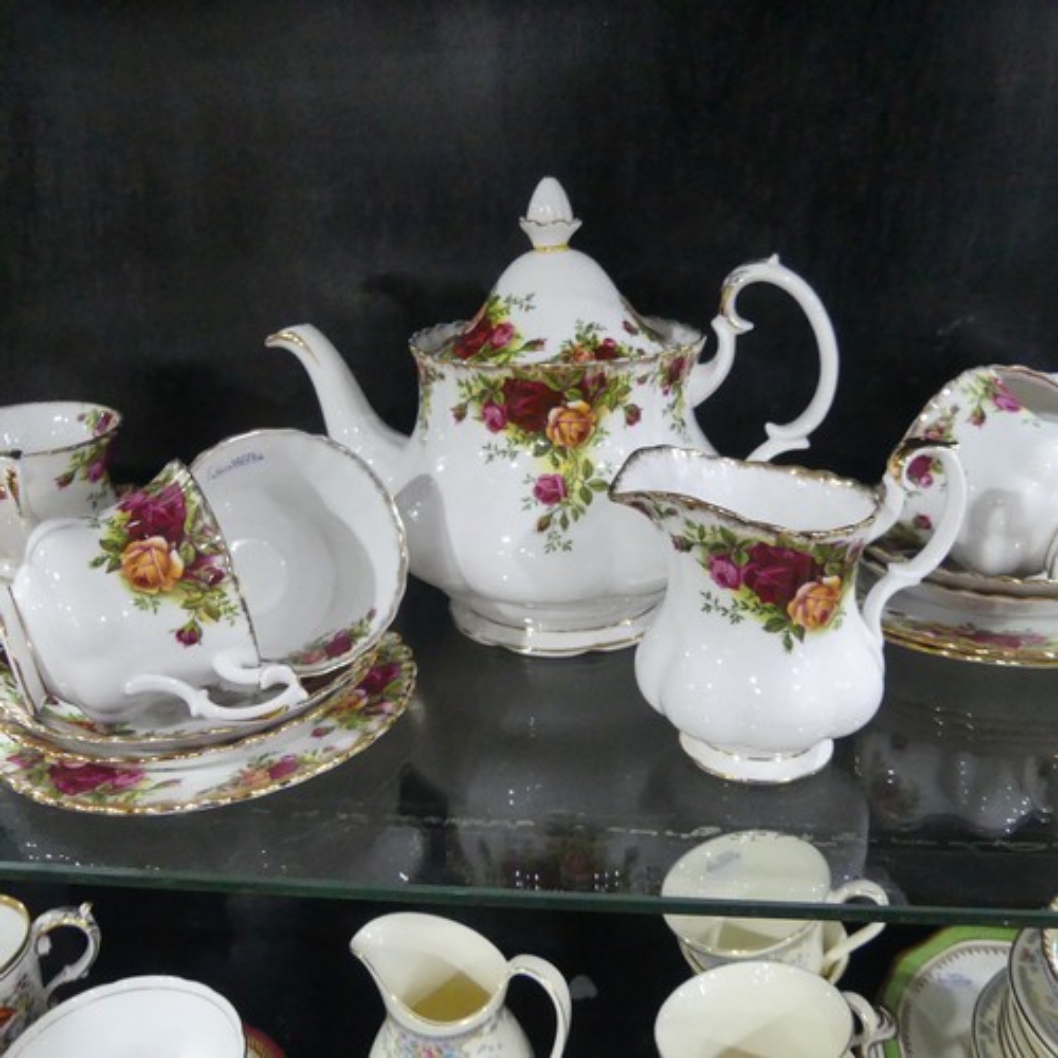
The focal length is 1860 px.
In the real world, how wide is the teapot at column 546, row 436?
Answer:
8.0 inches.
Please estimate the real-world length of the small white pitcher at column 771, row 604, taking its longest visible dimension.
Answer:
4.8 inches.
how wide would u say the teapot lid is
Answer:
3.6 inches.
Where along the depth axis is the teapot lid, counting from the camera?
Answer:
31.5 inches.
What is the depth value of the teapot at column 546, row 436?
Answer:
30.9 inches.
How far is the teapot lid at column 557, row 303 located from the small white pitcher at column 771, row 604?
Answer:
6.7 inches.
